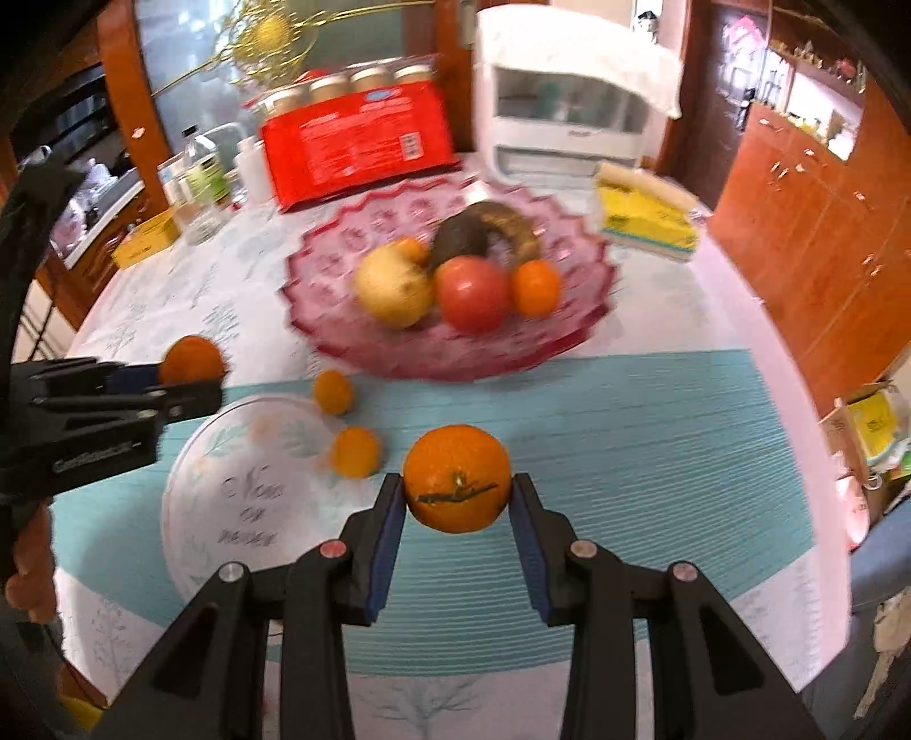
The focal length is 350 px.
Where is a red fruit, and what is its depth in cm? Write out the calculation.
Position in the image: (472, 286)
Edges: (436, 296), (509, 293)
Size in pixels = sqrt((509 - 436)^2 + (296 - 293)^2) = 73 px
Actual size ≈ 5.5 cm
Distance = focal length * actual size / size in pixels = 350 * 5.5 / 73 = 26.4 cm
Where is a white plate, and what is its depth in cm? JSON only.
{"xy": [254, 494], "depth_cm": 22.7}
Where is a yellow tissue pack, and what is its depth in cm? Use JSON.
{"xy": [656, 227], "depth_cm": 33.9}
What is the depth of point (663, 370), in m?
0.278
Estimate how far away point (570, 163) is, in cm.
42.6
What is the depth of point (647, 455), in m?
0.237
